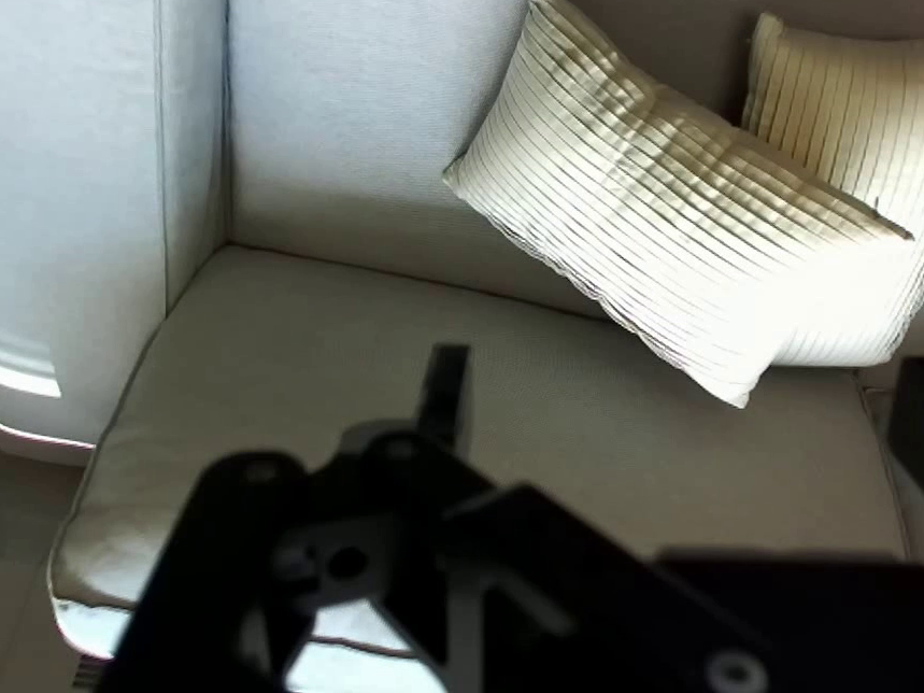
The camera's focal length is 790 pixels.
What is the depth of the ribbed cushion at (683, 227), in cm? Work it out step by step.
Real size ≈ 37.3 cm
Opposite edges: (497, 99), (803, 309)
Apparent size = √((803 − 497)² + (309 − 99)²) = 371 px
Distance from the camera = focal length × real size ÷ apparent size = 790 × 37.3 ÷ 371 = 79.4 cm
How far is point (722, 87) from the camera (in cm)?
85.6
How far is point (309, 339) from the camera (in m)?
0.924
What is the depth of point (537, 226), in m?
0.822
